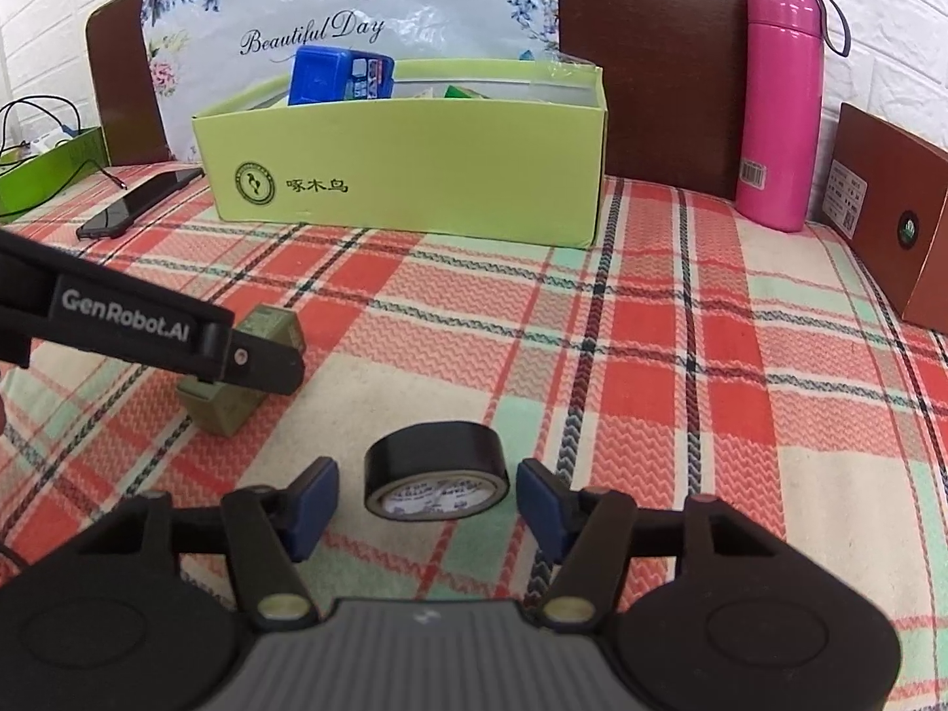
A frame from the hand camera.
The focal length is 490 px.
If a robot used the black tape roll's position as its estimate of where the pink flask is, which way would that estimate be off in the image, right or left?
left

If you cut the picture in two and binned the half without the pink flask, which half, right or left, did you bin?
left

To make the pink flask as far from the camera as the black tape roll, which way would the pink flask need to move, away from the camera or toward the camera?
toward the camera

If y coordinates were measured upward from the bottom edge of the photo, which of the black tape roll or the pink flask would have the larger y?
the pink flask

